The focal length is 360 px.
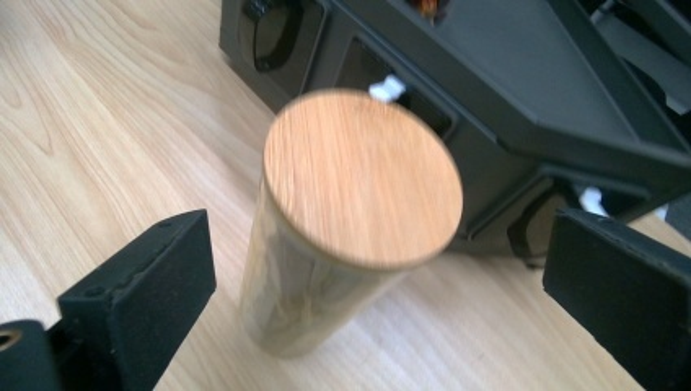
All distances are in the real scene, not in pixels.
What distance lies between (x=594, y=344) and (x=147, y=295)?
1.161 feet

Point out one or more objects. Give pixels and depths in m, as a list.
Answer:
- round wooden lid [364,175]: 0.117 m

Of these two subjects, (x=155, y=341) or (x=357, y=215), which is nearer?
(x=155, y=341)

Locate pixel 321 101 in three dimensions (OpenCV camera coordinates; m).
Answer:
(-0.008, -0.034, 0.130)

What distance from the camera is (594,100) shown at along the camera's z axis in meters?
0.256

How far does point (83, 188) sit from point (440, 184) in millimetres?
241

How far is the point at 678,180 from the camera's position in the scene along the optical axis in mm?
208

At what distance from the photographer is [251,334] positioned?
0.213m

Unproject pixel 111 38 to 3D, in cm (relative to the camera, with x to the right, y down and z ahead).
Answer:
(-21.2, -14.3, 31.9)

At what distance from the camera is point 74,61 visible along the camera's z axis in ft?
0.964

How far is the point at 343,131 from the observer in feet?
0.411

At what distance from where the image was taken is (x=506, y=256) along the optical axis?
301 mm

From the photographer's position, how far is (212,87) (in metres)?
0.323

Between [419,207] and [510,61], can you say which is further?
[510,61]

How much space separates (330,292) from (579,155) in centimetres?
15.9

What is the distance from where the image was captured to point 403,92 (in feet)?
0.676

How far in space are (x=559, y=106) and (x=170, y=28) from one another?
352mm

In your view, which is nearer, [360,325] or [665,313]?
[665,313]
